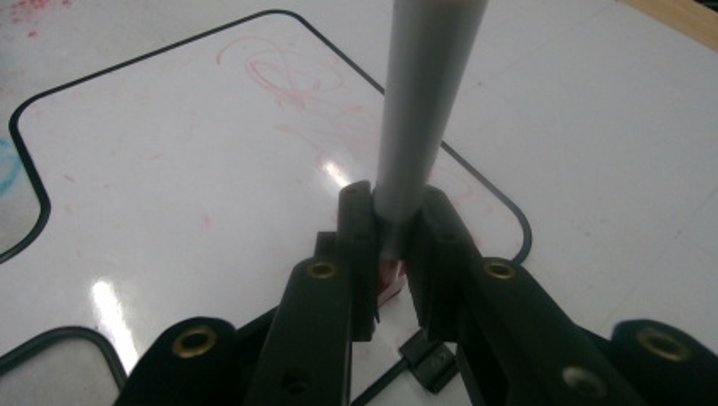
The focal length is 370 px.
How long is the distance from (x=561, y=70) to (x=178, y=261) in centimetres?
23.2

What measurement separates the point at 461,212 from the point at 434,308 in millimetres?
89

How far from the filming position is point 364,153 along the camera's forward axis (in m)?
0.175

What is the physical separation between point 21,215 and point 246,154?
9.4 cm

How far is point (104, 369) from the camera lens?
0.123 meters

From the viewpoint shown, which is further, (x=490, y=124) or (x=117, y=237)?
(x=490, y=124)

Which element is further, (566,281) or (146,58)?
(146,58)

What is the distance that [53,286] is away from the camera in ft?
0.440

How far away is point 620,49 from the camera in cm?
23.5

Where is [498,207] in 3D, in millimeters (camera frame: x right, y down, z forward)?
(62, 2, 164)

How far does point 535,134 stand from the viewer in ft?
0.631

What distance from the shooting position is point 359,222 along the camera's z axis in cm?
8.5

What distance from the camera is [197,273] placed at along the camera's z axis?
140 mm

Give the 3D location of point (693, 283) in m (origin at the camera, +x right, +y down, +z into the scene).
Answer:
(0.141, 0.034, 0.154)

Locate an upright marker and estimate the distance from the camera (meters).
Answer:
[420,110], 0.066 meters

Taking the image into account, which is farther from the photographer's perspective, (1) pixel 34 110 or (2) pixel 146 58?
(2) pixel 146 58

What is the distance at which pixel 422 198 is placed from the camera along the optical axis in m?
0.090

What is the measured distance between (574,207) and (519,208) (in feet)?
0.096
